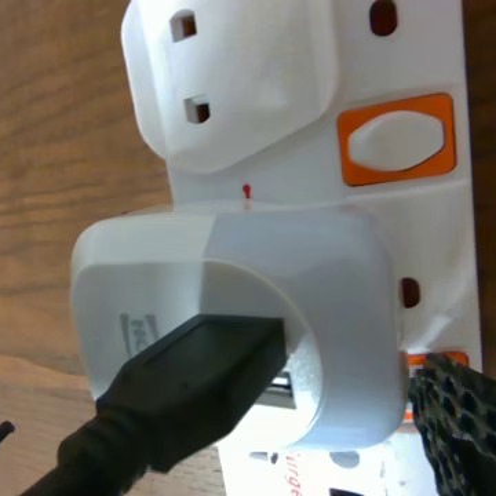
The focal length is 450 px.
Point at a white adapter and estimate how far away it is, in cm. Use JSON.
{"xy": [302, 116], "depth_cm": 9.2}
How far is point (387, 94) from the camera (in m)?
0.087
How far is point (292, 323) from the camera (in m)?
0.073
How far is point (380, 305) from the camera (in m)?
0.074
